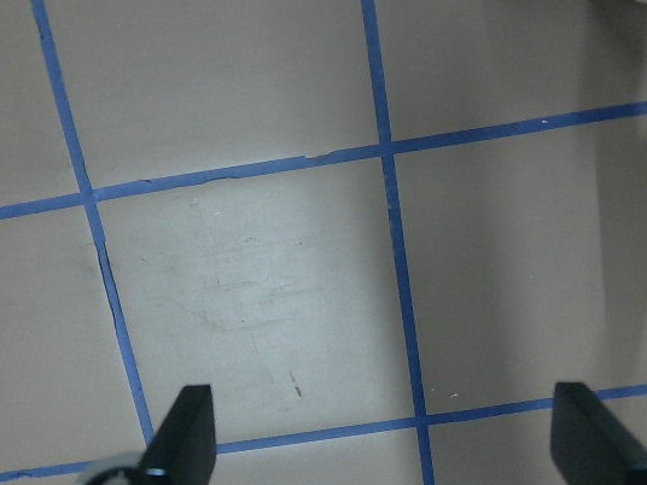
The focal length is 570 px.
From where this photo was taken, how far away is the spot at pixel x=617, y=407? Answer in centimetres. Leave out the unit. 48.2
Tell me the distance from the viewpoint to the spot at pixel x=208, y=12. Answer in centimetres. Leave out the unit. 42.6
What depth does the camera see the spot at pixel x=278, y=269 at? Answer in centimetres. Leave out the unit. 46.7
